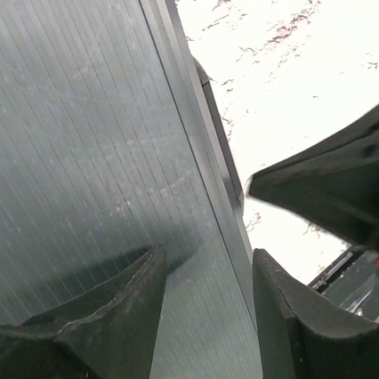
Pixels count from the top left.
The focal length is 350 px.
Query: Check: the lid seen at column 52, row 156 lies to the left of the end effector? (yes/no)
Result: Yes.
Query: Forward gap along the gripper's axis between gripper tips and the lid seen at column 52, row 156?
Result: 0.007 meters ahead.
